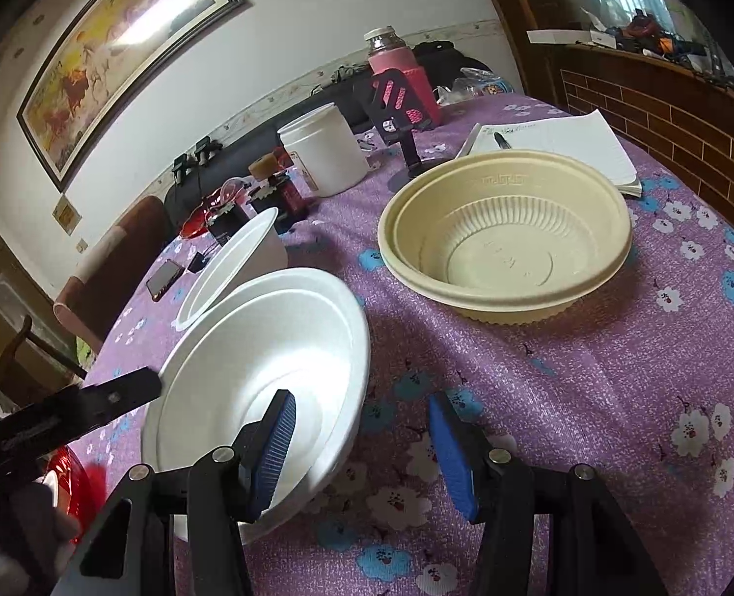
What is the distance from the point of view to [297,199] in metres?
0.34

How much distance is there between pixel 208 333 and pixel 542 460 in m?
0.20

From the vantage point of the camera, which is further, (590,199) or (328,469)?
(590,199)

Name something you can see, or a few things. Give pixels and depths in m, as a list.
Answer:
- large white foam bowl (266, 352): 0.190 m
- beige plastic bowl (506, 234): 0.196 m

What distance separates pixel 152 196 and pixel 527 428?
2189mm

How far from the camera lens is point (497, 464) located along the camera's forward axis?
0.07 m

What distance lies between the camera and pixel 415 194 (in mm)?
199

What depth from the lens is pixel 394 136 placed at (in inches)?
10.78

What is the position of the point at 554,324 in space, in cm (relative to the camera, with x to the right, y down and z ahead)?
(9.9, 1.3, 13.7)

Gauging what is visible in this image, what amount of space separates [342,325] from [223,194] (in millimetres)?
356

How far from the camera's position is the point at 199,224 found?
60.4 centimetres

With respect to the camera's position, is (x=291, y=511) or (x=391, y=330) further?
(x=391, y=330)

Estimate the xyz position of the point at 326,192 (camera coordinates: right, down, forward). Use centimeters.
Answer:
(-5.1, -13.5, 36.7)

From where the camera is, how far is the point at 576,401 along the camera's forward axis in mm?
107

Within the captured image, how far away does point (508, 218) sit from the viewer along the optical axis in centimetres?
20.2

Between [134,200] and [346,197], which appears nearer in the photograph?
[346,197]

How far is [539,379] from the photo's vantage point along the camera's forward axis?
12.1cm

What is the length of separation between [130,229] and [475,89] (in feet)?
5.93
